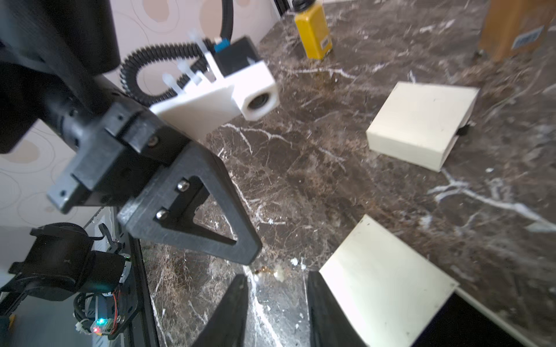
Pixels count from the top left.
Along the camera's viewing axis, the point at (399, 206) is 21.7 cm out.
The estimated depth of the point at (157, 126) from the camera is 10.3 cm.
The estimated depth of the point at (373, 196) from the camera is 23.5 cm.
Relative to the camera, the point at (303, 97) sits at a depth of 38.0 cm.
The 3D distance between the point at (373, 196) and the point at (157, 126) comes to 22.8 cm.
